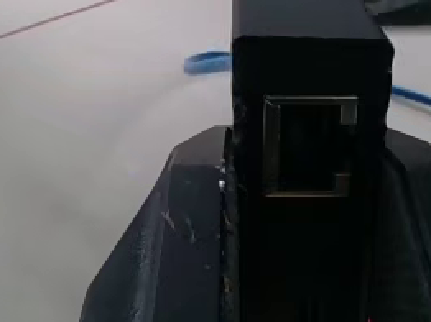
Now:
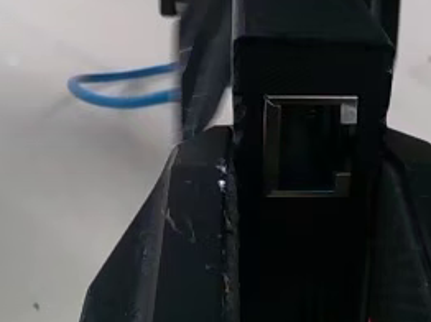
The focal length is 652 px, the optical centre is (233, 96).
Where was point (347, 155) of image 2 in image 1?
on the gripper
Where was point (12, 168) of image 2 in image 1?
hidden
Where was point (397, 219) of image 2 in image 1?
on the gripper
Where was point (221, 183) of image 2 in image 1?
on the gripper
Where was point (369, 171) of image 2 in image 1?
on the gripper
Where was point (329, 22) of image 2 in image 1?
on the gripper
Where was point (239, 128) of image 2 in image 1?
on the gripper
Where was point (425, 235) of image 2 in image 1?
on the gripper
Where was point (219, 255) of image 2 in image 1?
on the gripper
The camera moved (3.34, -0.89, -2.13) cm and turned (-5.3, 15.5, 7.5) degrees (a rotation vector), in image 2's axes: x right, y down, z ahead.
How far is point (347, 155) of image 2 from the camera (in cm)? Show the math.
Match in image 1: it moves with the camera, so can't triangulate
Estimated depth ≈ 8.4 cm
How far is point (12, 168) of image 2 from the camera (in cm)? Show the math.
Match in image 1: hidden, so can't triangulate
Estimated depth ≈ 30.1 cm
